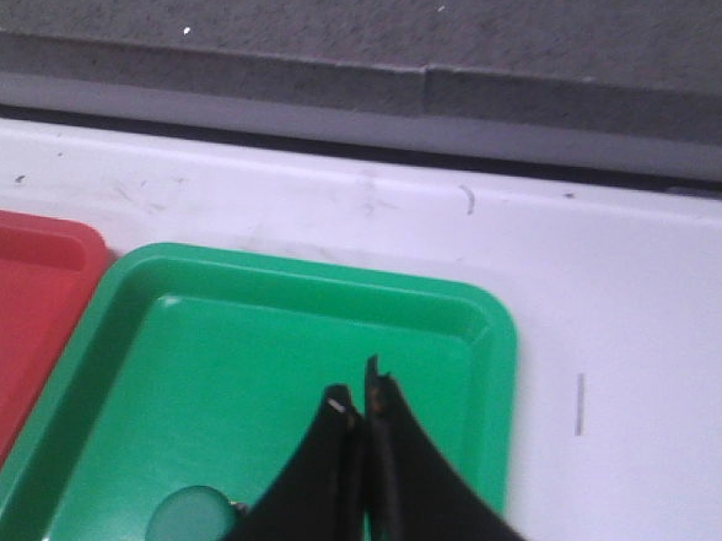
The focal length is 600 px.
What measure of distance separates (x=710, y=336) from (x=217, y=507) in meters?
0.303

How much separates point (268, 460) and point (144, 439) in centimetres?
7.4

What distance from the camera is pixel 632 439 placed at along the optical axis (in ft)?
1.126

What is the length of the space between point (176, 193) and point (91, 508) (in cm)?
22.9

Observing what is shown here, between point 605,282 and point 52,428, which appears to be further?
point 605,282

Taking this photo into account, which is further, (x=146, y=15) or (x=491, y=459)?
(x=146, y=15)

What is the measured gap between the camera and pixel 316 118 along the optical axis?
446 mm

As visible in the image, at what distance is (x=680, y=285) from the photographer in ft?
1.296

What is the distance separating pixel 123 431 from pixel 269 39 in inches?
10.40

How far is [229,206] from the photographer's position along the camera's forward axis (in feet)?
1.477

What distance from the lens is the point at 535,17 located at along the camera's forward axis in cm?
40.0

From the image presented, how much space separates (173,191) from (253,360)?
162 mm

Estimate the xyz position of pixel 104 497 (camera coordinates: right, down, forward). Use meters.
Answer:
(-0.140, 0.124, 0.332)

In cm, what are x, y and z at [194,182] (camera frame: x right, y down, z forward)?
(-12.8, -6.8, 46.5)

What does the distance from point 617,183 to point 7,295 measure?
435mm

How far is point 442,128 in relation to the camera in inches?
16.96

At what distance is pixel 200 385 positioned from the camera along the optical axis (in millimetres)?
368

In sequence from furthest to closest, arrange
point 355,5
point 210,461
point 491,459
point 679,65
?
point 355,5 > point 679,65 > point 210,461 > point 491,459

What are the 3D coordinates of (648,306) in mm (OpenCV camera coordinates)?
(182, 22, 388)

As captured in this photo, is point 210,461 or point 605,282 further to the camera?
point 605,282

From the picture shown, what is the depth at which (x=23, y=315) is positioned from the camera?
0.400m

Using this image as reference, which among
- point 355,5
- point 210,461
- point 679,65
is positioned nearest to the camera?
point 210,461

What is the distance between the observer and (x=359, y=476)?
9.0 cm
